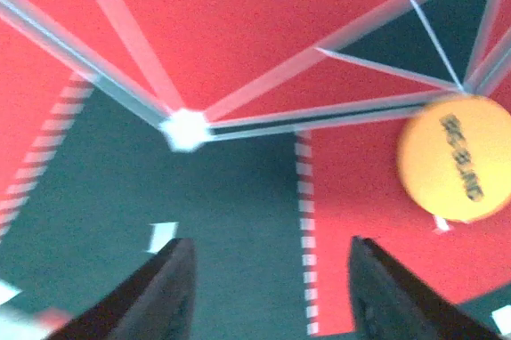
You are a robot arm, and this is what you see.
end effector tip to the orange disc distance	8.9 centimeters
